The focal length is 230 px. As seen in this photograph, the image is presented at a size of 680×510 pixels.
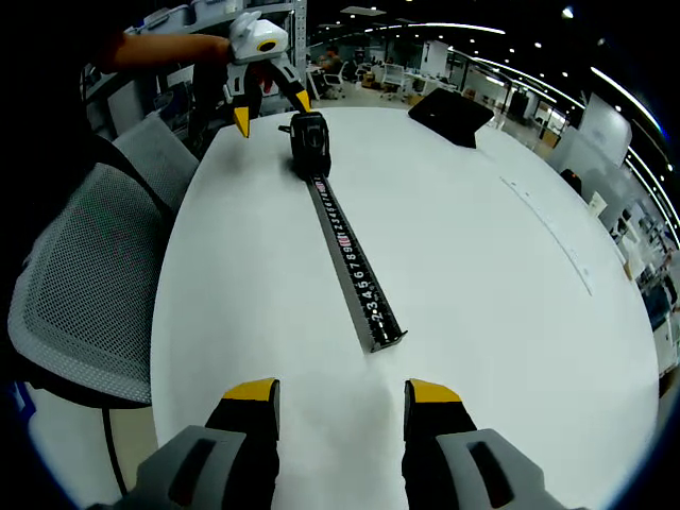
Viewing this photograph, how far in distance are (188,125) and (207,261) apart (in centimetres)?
111.2

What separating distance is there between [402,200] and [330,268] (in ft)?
0.46

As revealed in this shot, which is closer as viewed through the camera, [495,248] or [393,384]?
[393,384]

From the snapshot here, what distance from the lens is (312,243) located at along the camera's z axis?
0.718 feet

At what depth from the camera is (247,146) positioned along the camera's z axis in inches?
14.63

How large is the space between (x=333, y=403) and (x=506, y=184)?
47.6cm

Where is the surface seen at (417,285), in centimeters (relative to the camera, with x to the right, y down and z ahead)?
(6.8, 1.3, 19.7)

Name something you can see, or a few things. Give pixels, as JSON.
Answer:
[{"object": "mesh chair", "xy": [80, 288]}]

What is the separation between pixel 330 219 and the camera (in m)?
0.23

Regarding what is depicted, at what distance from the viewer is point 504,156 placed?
0.44m

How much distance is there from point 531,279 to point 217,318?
34.7 cm

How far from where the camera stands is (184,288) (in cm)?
18.2

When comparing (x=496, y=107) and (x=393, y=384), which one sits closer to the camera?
(x=393, y=384)

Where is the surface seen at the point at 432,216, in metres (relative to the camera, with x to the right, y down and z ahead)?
(0.110, -0.067, 0.254)

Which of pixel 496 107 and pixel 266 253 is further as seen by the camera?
pixel 496 107

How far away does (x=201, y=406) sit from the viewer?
12.4cm

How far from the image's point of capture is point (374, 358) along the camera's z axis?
15.8 cm

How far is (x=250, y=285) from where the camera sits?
0.19m
